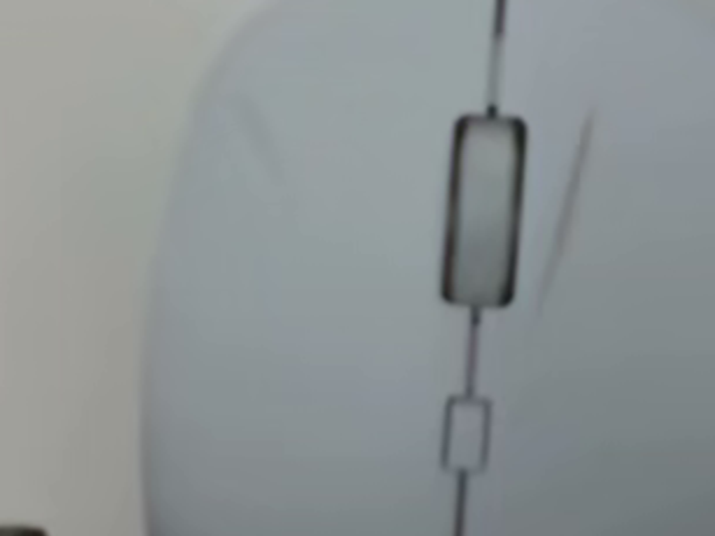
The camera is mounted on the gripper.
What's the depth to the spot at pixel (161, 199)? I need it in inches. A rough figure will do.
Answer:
6 inches
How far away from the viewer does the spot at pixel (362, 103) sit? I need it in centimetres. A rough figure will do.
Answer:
14 centimetres
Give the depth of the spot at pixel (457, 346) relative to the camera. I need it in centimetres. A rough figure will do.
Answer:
14 centimetres
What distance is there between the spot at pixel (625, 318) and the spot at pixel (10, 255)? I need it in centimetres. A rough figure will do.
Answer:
7 centimetres
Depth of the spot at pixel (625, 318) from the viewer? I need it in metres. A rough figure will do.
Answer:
0.14 metres
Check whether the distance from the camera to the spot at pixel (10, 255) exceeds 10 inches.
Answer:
no
